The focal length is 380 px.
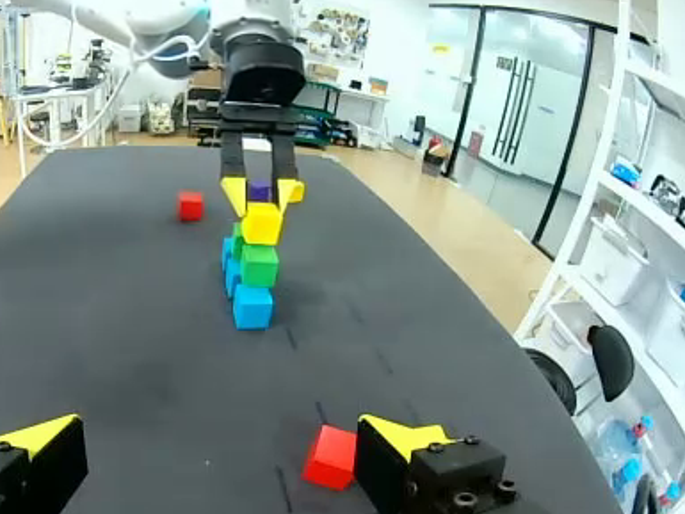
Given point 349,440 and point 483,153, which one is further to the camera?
point 483,153

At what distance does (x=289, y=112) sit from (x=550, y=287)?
1453 millimetres

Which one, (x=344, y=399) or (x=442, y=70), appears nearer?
(x=344, y=399)

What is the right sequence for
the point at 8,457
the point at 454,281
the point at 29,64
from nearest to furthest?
the point at 8,457, the point at 454,281, the point at 29,64

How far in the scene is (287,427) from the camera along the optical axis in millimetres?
255

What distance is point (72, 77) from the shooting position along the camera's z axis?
1629 millimetres

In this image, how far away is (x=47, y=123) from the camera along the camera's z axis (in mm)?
2724

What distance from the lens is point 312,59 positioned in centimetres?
435.7

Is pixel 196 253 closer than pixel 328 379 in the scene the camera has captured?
No

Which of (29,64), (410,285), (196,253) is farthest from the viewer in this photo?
(29,64)

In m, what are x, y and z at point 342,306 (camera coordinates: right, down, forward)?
(0.000, 0.053, 0.406)

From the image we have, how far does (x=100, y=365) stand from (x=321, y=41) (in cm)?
492.4

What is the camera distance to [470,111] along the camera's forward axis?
4346 mm

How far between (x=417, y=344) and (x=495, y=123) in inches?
173.59

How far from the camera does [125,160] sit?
632 millimetres

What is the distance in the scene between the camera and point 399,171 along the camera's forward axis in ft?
13.922

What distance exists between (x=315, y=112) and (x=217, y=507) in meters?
4.563

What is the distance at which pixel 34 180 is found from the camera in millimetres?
484

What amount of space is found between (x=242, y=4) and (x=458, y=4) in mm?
5194

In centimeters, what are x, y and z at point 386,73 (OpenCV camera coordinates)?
(75.7, -250.8, 478.5)

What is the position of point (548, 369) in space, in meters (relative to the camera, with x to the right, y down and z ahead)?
(0.744, 0.350, 1.126)

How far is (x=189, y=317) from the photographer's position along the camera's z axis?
324mm

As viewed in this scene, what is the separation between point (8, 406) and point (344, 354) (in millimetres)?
292
